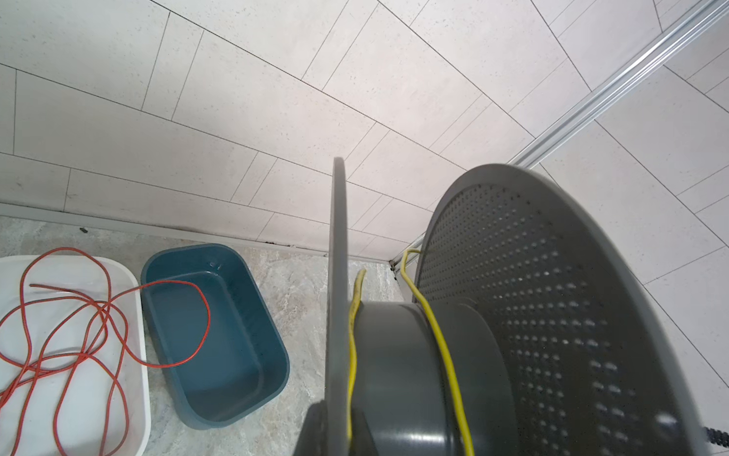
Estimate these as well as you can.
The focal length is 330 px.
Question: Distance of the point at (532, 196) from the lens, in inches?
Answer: Around 4.3 inches

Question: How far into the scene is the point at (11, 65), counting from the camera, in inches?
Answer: Around 12.4 inches

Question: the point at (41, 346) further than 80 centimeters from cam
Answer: Nope

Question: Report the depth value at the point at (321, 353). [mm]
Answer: Around 622 millimeters

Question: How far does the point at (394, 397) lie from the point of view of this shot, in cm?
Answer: Around 11.0 centimeters

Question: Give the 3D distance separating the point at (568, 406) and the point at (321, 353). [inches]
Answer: Around 22.8 inches

